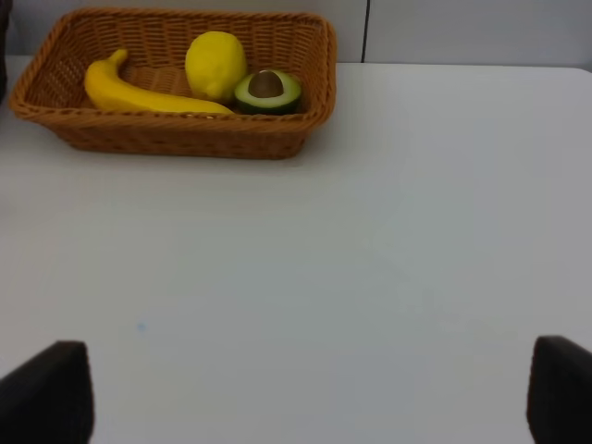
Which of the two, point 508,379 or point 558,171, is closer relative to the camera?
point 508,379

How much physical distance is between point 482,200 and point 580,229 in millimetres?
84

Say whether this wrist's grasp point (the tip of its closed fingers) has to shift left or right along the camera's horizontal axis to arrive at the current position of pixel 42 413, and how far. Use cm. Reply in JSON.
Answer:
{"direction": "left", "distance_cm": 4.8}

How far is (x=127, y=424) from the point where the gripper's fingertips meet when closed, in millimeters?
293

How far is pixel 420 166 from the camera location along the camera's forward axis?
544 mm

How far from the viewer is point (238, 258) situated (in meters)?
0.465

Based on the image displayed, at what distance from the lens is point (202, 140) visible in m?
0.518

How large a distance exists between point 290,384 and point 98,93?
1.142 feet

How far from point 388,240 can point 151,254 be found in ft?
0.661

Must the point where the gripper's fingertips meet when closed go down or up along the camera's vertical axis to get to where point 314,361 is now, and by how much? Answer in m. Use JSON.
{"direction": "down", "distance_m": 0.066}

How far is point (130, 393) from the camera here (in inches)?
15.12

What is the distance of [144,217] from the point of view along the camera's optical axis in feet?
1.631

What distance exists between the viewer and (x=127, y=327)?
1.377 ft

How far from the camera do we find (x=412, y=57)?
66.4 centimetres

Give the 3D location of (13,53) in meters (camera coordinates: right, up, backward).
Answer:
(-0.336, 0.207, -0.674)

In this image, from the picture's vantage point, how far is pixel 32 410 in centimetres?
9.4

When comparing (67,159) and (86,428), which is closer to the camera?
(86,428)

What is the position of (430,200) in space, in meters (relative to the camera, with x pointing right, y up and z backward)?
(0.125, 0.023, -0.512)

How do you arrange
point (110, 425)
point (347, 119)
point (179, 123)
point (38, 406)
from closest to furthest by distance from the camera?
point (38, 406), point (110, 425), point (179, 123), point (347, 119)

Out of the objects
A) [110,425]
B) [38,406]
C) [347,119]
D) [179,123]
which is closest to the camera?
[38,406]

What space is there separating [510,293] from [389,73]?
0.323m

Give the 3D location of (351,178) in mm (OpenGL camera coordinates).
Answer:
(54, 46, -533)

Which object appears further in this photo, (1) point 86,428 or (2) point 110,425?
(2) point 110,425

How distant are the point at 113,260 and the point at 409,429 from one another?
266 millimetres

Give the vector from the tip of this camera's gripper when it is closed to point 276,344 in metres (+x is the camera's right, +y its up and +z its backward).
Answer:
(-0.018, -0.057, -0.290)

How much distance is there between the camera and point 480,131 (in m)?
0.580

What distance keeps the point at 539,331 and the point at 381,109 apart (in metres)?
0.294
